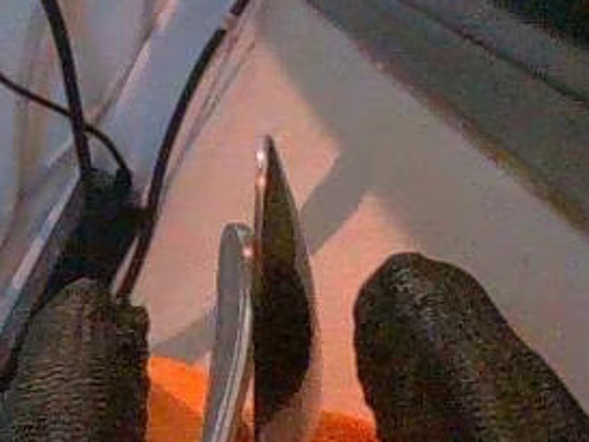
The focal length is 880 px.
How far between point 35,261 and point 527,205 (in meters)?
0.337

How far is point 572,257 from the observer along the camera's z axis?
0.188 metres

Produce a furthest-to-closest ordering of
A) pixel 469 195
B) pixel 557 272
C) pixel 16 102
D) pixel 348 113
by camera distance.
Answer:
1. pixel 16 102
2. pixel 348 113
3. pixel 469 195
4. pixel 557 272

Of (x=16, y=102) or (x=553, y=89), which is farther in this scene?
(x=16, y=102)

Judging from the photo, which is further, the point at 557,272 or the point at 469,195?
the point at 469,195

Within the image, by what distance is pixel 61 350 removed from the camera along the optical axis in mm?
82

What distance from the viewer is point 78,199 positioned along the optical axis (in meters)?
0.451

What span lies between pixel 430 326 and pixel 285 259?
19 millimetres

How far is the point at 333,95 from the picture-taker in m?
0.328

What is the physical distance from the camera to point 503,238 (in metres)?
0.210

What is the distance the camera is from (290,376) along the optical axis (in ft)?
0.351

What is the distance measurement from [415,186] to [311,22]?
0.144m

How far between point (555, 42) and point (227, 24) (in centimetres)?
24.3

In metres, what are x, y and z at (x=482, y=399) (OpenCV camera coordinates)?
(0.016, 0.016, 0.077)

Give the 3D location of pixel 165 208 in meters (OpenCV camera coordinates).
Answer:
(-0.064, -0.006, 0.429)

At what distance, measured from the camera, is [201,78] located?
0.453 metres

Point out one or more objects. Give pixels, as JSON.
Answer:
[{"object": "metal spoon", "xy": [272, 279]}]

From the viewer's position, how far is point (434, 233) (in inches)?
9.23
